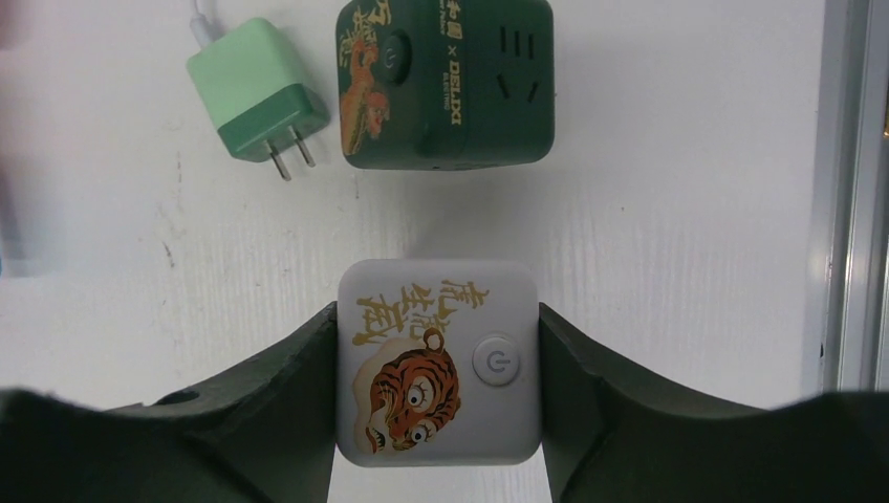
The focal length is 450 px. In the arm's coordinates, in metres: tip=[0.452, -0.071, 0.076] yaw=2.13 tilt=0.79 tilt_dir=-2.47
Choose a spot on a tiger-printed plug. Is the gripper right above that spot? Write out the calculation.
Tiger-printed plug: at (436, 316)
Going straight down, the gripper lands at: (441, 309)
Offset right in the picture ≈ 0.002 m
Offset up in the picture ≈ 0.006 m
Picture right, in the arm's axes = (cos(yaw), sin(yaw)) = (cos(2.13), sin(2.13)) = (-0.531, 0.848)
Picture up, in the arm's axes = (-sin(yaw), cos(yaw)) = (-0.848, -0.531)
Move = offset right · picture right + offset up · picture up = 0.002 · (-0.531, 0.848) + 0.006 · (-0.848, -0.531) = (-0.006, -0.001) m
New position = tip + move = (0.452, -0.071) + (-0.006, -0.001) = (0.446, -0.072) m
Distance to move = √((-0.006)² + (-0.001)²) = 0.006 m
Lined up (within 0.02 m)? 0.006 < 0.02, so yes
